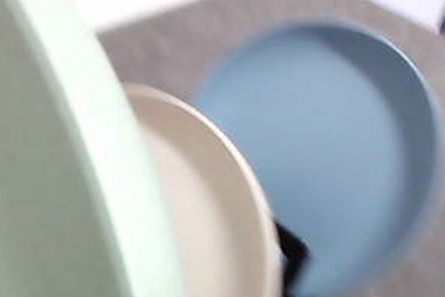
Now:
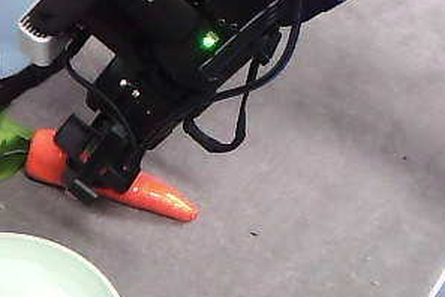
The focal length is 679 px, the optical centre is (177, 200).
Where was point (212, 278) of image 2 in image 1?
out of view
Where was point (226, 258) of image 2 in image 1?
out of view
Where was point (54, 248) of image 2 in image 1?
out of view
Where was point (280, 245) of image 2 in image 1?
out of view
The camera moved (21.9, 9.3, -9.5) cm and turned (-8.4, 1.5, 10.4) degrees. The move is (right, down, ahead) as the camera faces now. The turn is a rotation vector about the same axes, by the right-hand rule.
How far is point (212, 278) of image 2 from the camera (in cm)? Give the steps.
Same point in image 1: out of view, so can't triangulate
Depth ≈ 49.3 cm
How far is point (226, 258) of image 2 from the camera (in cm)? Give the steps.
Same point in image 1: out of view, so can't triangulate
Depth ≈ 50.3 cm
